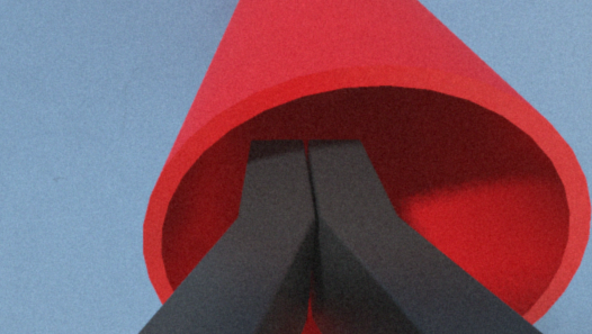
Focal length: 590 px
Looking through the camera, the cup seen at (405, 133) is about 15 centimeters away.
Measured in 3D, the distance from the surface at (188, 195) to the cup seen at (405, 133) is 6 centimeters.
The surface at (245, 20) has a depth from the camera of 12 centimeters.
The direct distance between the surface at (245, 20) and the surface at (47, 9) works out to 7 centimeters.
The surface at (14, 30) sits 16 centimeters from the camera.
For the surface at (47, 9) versus the surface at (211, 150), closer to the camera is the surface at (211, 150).
